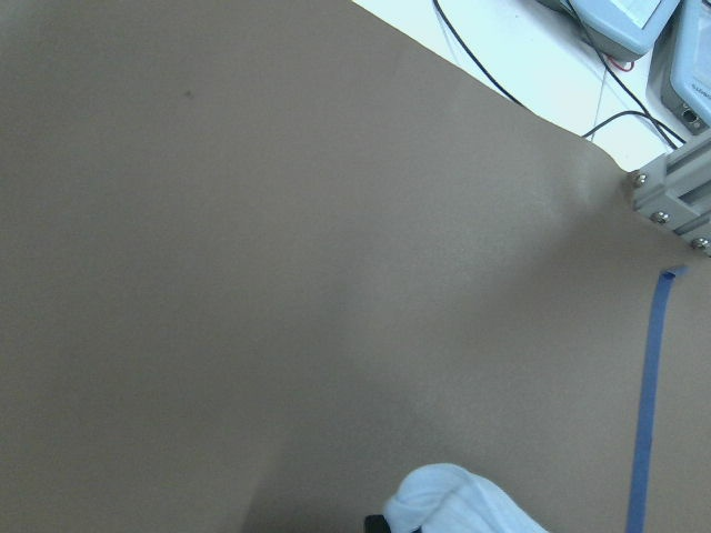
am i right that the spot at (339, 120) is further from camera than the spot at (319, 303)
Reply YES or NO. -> YES.
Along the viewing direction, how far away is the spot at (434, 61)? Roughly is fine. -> 31 centimetres.
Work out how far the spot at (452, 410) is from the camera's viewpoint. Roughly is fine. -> Around 23 centimetres.
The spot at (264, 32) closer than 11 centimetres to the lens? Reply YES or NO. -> NO.
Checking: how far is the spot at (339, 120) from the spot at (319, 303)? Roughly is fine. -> Close to 10 centimetres.
